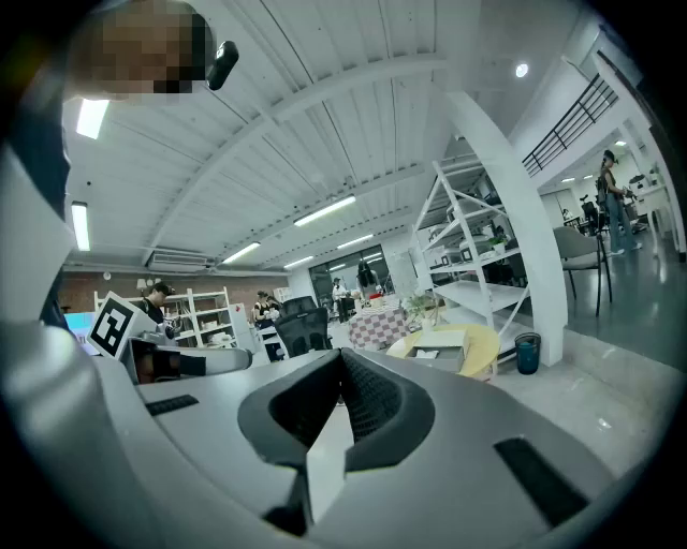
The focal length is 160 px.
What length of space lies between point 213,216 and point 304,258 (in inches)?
122.94

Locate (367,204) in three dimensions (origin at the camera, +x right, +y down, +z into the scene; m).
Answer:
(0.581, -1.590, 3.705)

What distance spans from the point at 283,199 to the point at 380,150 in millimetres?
1809

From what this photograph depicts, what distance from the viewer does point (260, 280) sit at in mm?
5692

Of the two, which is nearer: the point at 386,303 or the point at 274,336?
the point at 386,303

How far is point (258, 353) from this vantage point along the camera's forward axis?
154.76 inches

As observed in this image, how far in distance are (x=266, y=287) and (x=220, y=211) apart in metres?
3.920

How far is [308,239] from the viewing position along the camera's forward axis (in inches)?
192.99

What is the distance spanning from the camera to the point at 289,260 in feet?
17.490

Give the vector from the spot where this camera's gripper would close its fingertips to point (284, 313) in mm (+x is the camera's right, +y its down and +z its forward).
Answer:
(-550, 359, 1367)

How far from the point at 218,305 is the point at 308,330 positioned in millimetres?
4054

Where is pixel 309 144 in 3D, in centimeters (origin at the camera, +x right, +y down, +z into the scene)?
(-41.8, -157.4, 170.1)

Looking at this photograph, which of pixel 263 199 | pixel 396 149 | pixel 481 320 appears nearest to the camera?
pixel 481 320

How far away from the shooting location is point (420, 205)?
412.5 cm

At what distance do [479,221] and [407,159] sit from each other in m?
1.685

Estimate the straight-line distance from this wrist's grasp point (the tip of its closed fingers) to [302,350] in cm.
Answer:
163.4

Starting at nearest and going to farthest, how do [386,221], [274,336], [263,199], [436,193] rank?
[436,193]
[263,199]
[274,336]
[386,221]

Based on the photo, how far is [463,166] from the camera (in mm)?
1167

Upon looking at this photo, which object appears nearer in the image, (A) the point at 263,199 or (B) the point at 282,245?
(A) the point at 263,199

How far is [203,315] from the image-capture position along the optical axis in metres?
3.441

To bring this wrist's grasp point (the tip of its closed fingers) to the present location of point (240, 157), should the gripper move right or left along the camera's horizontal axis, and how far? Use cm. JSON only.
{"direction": "left", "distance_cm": 123.2}

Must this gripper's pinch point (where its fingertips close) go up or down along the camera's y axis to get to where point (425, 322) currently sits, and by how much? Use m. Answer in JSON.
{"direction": "down", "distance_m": 0.259}

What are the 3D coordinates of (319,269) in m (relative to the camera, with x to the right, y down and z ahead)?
(-0.810, -0.029, 5.426)

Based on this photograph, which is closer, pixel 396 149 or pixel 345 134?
pixel 345 134

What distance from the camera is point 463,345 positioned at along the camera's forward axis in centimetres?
55.5

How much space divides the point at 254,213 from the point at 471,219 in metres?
3.322

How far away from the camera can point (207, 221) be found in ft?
7.905
